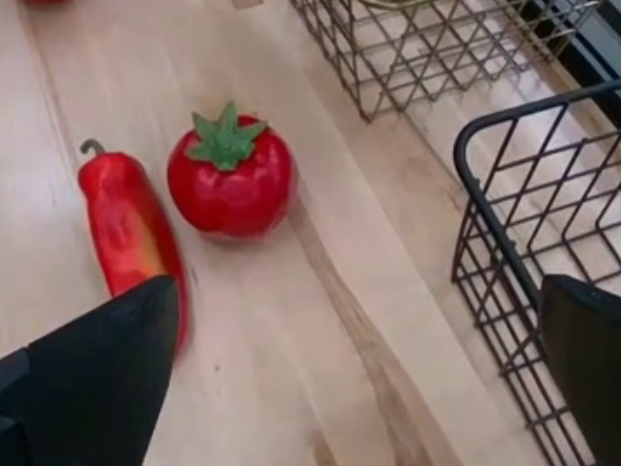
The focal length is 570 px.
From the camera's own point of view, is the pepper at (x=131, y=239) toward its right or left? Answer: left
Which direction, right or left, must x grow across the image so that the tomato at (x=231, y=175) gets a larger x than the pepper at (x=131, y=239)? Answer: right
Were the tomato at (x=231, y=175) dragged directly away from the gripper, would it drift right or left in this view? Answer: left
